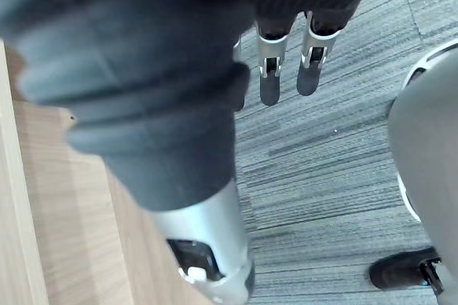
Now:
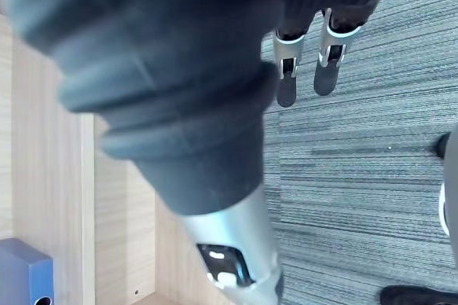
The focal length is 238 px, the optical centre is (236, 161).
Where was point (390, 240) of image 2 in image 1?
[360, 215]
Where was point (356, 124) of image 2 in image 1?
[301, 117]
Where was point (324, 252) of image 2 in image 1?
[306, 247]
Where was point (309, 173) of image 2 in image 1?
[272, 173]
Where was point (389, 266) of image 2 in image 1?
[368, 241]
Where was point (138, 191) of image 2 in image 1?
[102, 240]
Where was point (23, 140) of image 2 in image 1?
out of view
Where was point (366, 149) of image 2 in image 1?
[316, 137]
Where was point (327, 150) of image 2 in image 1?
[283, 147]
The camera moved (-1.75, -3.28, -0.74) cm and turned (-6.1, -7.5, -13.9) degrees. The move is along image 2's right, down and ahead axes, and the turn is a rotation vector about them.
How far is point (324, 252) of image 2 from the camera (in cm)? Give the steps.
Same point in image 1: (306, 247)
Lens distortion: small
Without the rotation = (306, 247) rotated by (6.1, 7.5, 13.9) degrees = (318, 240)
Parallax in y = 240 - 252 = -12 px
Pixels from centre = 240 - 161 = 79 px
Depth = (focal length * move down - pixels from centre * move ahead) / parallax = (238 * (-3.28) - 79 * (-0.74)) / (-12) = (-780.64 - (-58.46)) / (-12) = -722.18 / (-12) = 60.2 cm
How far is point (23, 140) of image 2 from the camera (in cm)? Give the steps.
Same point in image 1: out of view, so can't triangulate
Depth by eye: about 48.7 cm
